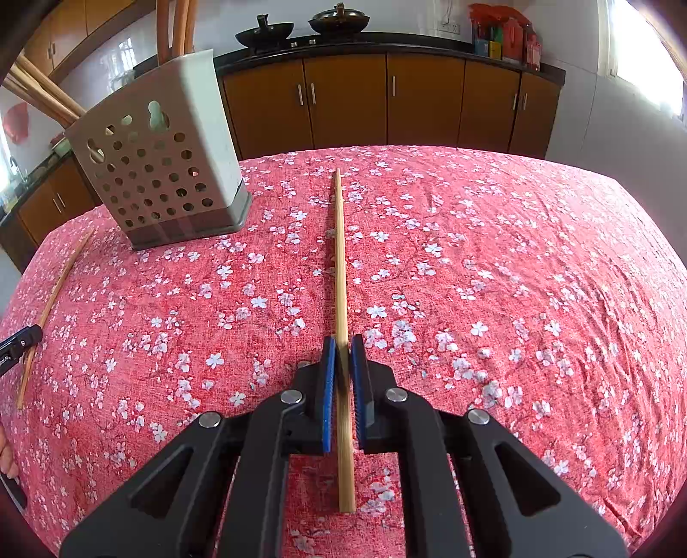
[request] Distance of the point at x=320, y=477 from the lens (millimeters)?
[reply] approximately 90 millimetres
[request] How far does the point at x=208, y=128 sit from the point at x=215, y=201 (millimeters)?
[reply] approximately 56 millimetres
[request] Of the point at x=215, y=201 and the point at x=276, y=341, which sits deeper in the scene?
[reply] the point at x=215, y=201
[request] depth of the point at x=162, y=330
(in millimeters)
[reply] approximately 141 millimetres
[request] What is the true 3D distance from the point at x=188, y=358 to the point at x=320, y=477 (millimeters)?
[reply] approximately 96 millimetres
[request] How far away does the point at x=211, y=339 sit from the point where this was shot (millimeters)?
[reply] approximately 136 millimetres
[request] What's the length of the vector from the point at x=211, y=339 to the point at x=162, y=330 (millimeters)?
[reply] approximately 42 millimetres
